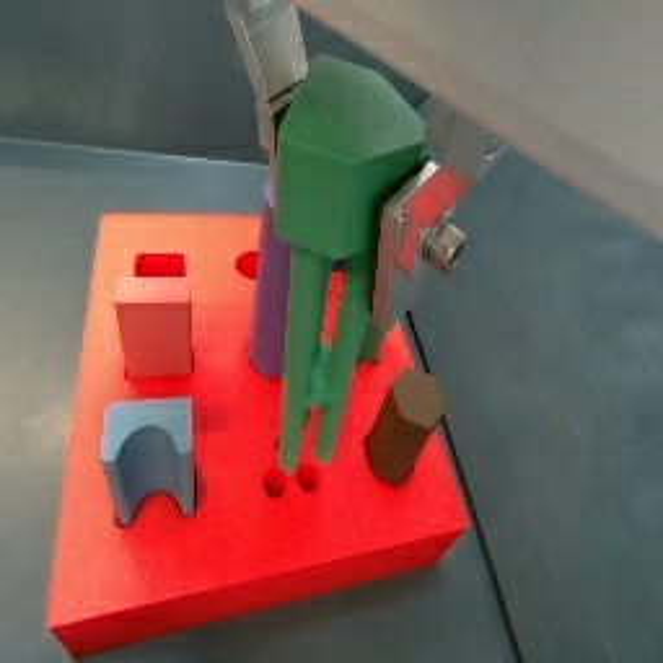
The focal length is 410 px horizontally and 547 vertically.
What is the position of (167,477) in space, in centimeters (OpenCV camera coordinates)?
(-8.3, 5.8, 21.2)

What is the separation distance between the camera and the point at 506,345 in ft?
1.097

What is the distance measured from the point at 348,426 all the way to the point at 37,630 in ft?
0.640

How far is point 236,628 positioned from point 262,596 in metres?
0.026

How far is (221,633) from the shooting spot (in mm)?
237

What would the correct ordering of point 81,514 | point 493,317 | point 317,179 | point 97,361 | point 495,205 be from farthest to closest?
point 495,205 → point 493,317 → point 97,361 → point 81,514 → point 317,179

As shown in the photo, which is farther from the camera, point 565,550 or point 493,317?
point 493,317

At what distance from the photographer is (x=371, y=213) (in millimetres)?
122

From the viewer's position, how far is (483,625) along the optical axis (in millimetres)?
271

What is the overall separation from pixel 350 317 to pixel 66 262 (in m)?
0.310

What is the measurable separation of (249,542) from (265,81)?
0.566ft

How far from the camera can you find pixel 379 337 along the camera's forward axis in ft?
0.934

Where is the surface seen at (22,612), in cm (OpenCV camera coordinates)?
(-16.7, 11.6, 22.2)

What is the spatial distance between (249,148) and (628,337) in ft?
1.315

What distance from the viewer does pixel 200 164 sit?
47.0 cm

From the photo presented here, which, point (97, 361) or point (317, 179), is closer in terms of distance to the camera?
point (317, 179)

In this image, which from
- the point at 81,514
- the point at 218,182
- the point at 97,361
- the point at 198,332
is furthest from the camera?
the point at 218,182

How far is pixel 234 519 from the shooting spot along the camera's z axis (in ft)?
0.729

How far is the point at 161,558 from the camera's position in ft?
0.672

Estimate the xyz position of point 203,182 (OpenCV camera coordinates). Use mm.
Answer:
(-136, -126, 453)

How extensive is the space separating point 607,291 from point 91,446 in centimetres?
35.9

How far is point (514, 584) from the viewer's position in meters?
0.274

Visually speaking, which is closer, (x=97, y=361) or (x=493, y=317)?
(x=97, y=361)
